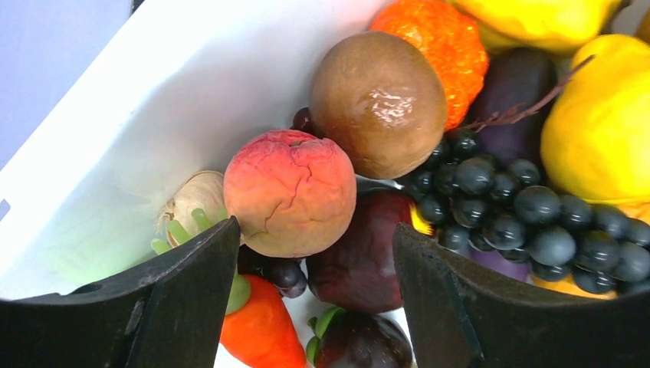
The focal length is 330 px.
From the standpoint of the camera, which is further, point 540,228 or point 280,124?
point 280,124

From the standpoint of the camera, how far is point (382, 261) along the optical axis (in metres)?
0.178

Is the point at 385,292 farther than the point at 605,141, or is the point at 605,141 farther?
the point at 385,292

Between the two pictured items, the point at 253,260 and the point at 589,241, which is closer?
the point at 589,241

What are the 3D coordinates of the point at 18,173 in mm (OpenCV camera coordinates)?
(-106, -5, 116)

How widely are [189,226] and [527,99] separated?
195 mm

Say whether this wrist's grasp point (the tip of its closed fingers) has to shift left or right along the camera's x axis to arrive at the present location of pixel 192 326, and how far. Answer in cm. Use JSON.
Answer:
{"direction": "left", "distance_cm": 3.5}

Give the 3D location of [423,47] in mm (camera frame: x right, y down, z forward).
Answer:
(54, -72, 170)

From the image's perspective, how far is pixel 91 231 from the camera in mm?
145

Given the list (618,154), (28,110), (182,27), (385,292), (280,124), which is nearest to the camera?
(182,27)

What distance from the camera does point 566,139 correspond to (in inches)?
5.74

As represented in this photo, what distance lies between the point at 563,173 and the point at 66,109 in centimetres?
20.6

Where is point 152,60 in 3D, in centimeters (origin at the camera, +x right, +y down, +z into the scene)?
(-5.5, -4.2, 10.9)

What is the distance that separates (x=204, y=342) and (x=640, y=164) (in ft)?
0.579

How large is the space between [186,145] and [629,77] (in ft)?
0.617

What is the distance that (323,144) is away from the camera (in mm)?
143

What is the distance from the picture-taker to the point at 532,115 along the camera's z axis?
7.06 inches

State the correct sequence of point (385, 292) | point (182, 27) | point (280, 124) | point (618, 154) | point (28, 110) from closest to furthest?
1. point (182, 27)
2. point (618, 154)
3. point (385, 292)
4. point (280, 124)
5. point (28, 110)

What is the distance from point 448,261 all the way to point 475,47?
0.470 ft

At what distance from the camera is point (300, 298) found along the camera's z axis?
243mm

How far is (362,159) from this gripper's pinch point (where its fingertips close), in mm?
42

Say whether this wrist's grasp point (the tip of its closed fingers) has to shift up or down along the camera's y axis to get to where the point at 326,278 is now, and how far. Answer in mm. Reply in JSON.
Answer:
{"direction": "down", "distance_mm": 34}

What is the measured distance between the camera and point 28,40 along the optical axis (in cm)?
22.9

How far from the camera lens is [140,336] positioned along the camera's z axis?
70 mm

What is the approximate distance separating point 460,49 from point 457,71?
1.3 cm

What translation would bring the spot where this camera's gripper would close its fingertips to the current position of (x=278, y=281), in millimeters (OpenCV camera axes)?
(-23, 39, 52)

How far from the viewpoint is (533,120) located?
18.0cm
